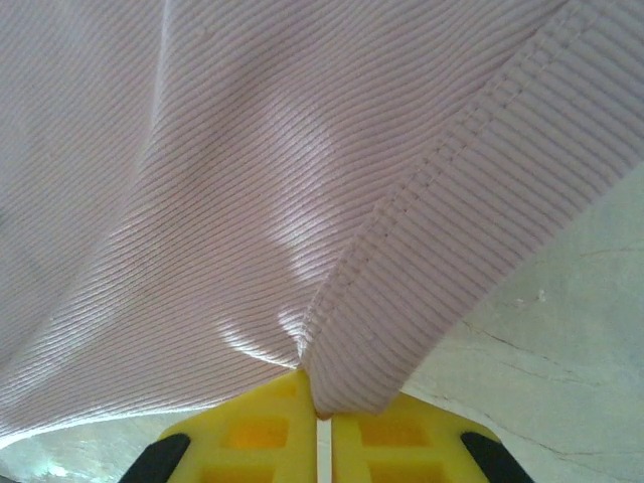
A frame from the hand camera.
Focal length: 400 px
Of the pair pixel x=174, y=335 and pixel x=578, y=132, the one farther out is pixel x=174, y=335.
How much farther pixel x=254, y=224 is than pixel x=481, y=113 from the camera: 0.033 m.
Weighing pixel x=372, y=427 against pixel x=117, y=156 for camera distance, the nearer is pixel x=372, y=427.
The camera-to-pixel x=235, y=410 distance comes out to 0.072 m.
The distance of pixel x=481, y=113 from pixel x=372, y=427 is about 0.064 m.
